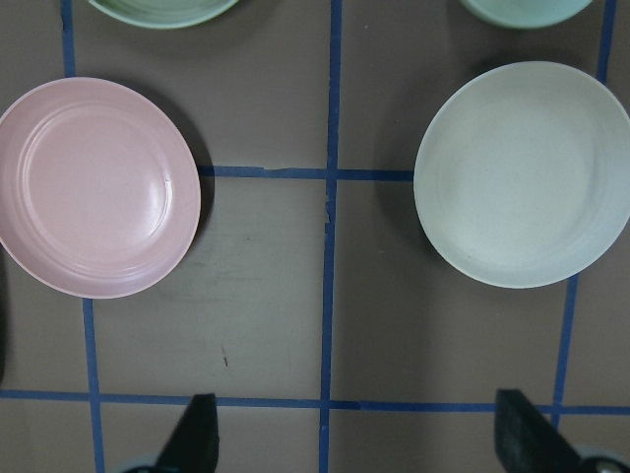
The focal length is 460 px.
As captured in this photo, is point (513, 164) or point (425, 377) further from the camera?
point (425, 377)

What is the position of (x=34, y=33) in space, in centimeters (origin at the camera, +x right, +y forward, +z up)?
(-25.8, 41.5, 18.7)

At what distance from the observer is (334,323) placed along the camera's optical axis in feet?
1.527

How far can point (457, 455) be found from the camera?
494mm

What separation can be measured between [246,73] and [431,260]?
0.820 feet

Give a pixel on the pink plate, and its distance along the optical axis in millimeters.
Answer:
(96, 187), 439 millimeters

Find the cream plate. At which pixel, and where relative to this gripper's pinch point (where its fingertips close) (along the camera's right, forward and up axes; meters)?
[522, 172], offset (0.178, 0.264, 0.118)

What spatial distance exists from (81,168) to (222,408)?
0.923 ft

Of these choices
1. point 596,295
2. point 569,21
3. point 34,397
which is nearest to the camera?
point 569,21

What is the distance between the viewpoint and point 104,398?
0.486m

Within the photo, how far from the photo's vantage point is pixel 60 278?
44.1 centimetres

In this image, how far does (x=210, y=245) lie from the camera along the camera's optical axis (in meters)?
0.452

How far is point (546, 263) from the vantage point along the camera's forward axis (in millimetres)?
432

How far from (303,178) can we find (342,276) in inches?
4.09

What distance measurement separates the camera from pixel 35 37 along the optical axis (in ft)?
1.363

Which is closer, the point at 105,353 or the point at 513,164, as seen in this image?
the point at 513,164

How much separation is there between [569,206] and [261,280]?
11.94 inches

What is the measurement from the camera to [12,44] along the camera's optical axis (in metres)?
0.417

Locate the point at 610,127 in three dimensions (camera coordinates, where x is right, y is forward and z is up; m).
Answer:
(0.260, 0.403, 0.098)
